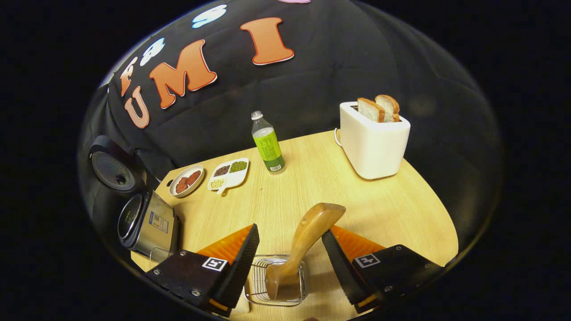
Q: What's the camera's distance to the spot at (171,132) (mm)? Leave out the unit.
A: 555
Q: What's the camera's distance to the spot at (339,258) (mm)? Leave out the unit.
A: 78
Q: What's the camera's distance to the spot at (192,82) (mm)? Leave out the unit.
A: 405
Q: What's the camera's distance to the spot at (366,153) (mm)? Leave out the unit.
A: 267
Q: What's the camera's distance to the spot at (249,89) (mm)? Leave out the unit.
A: 475
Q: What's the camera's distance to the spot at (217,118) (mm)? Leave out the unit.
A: 545
